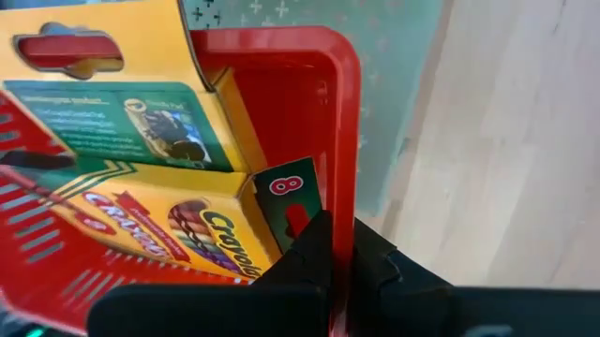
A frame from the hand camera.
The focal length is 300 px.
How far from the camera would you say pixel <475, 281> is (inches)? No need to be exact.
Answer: 12 inches
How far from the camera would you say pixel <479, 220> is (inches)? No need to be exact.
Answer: 11 inches
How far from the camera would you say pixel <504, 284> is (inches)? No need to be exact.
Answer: 12 inches
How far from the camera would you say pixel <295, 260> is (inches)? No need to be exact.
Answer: 3 inches
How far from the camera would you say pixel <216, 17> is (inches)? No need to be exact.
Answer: 13 inches
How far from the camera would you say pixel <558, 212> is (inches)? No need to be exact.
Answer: 10 inches
